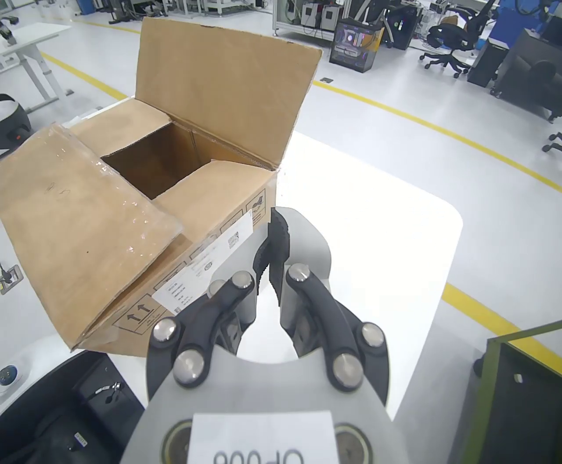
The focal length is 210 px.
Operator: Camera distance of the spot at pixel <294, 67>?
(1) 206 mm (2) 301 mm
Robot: 1
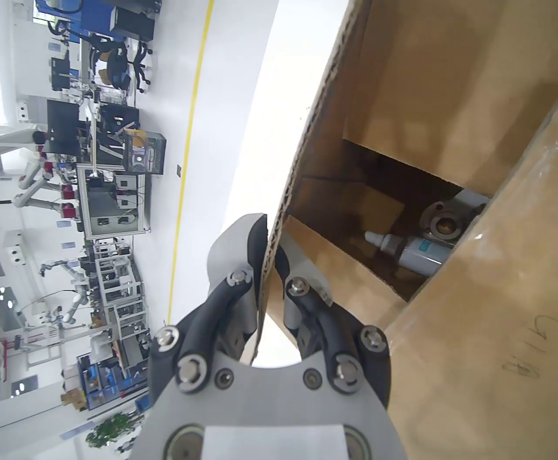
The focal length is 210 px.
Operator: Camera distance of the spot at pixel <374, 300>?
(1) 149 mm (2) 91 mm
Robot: 1
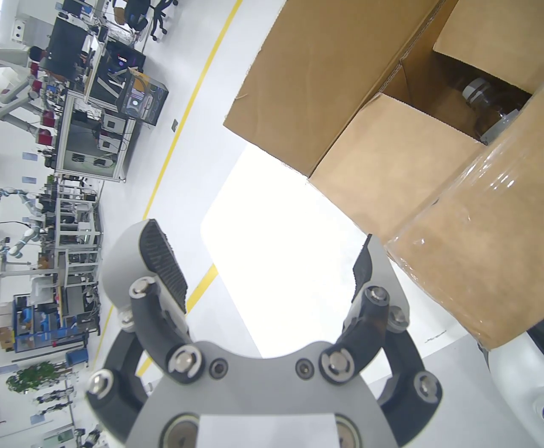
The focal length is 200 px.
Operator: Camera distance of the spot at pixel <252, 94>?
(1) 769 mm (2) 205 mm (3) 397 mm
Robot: 2
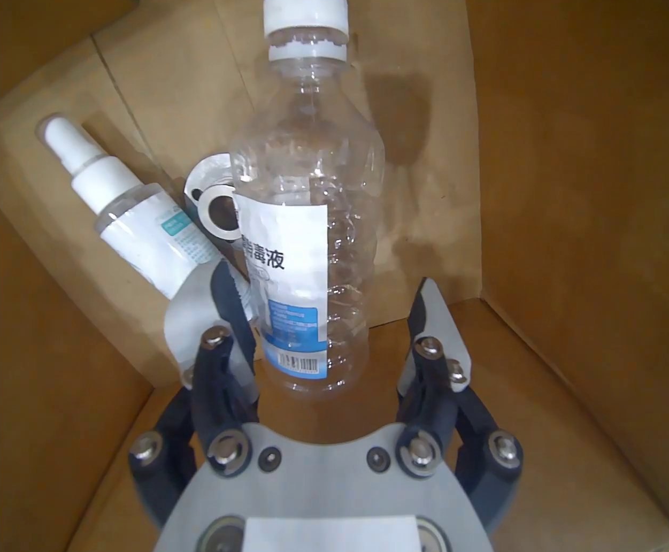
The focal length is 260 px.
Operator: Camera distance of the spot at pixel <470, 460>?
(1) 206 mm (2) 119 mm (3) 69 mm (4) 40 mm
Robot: 3
